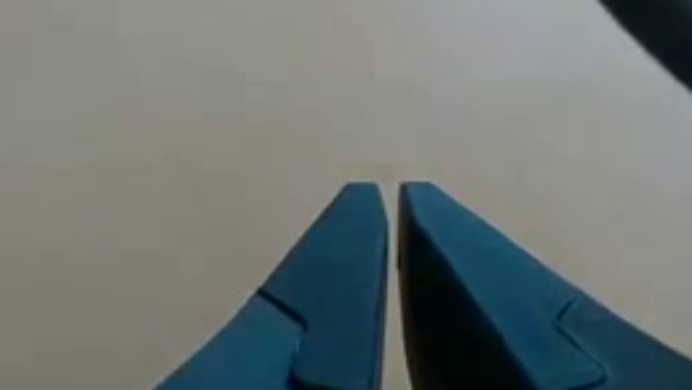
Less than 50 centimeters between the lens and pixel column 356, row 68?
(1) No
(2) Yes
2
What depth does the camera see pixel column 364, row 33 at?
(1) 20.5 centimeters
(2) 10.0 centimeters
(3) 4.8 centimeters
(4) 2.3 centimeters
1
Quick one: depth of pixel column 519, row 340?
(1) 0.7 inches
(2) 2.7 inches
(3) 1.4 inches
2
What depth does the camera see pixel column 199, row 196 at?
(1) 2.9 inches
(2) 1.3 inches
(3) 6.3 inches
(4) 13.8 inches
3
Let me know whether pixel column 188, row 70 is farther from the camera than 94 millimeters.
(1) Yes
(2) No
1
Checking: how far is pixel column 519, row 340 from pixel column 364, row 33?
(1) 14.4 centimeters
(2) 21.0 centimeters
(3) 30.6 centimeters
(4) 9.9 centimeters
1
